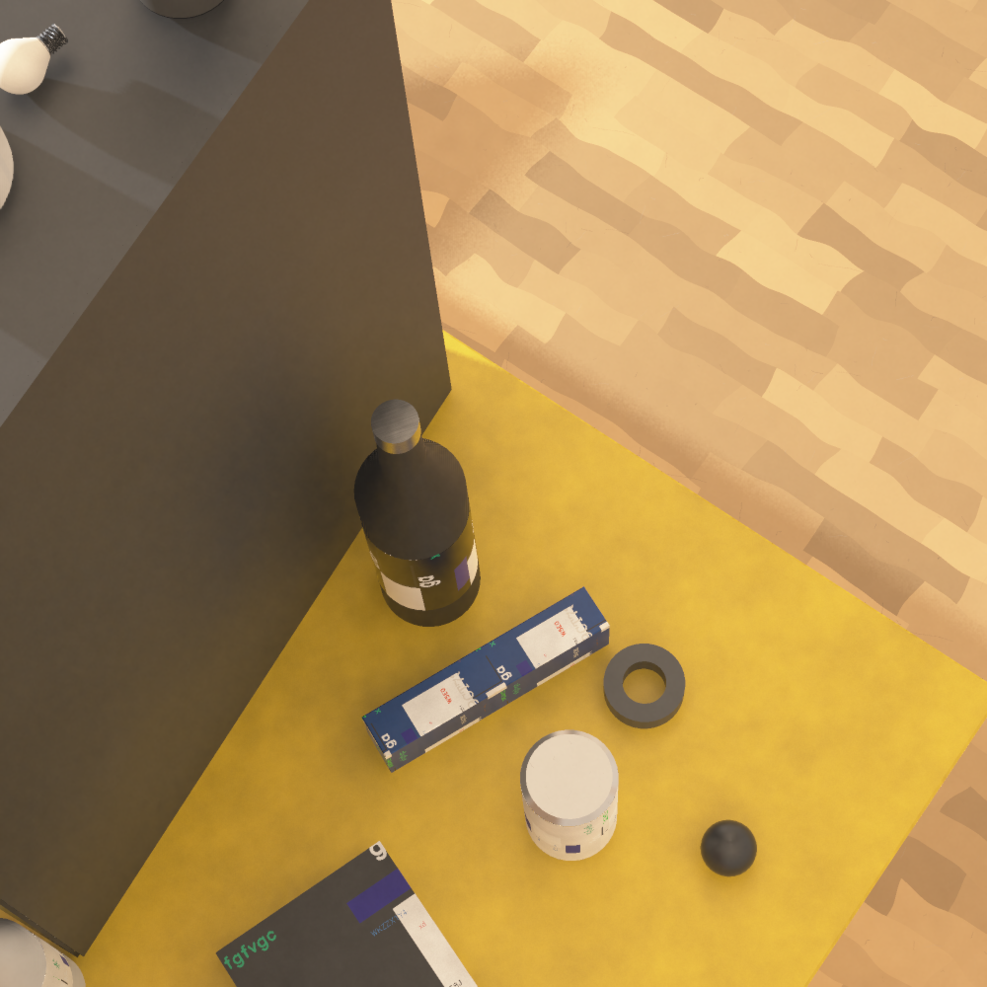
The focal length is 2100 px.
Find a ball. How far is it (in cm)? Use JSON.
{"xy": [728, 848], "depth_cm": 146.1}
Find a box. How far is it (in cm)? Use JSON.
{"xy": [487, 679], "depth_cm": 150.5}
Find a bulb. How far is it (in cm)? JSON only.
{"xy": [28, 59], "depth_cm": 102.6}
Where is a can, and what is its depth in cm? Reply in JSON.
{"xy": [569, 795], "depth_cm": 139.6}
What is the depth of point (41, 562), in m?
1.097
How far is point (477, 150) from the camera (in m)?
2.590
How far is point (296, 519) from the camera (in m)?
1.448
